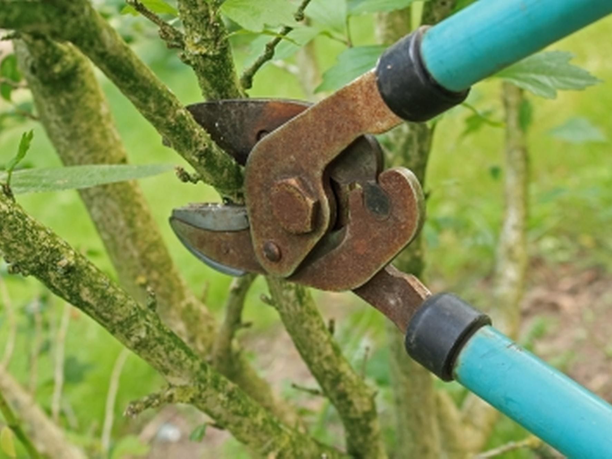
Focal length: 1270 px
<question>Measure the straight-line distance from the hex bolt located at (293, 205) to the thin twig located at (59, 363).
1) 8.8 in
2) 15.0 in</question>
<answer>2)</answer>
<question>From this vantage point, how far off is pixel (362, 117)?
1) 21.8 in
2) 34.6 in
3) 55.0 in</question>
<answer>1)</answer>
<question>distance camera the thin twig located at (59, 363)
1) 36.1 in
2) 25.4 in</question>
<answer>1)</answer>
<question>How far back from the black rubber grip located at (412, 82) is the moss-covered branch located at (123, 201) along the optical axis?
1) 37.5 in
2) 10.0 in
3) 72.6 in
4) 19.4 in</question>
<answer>2)</answer>
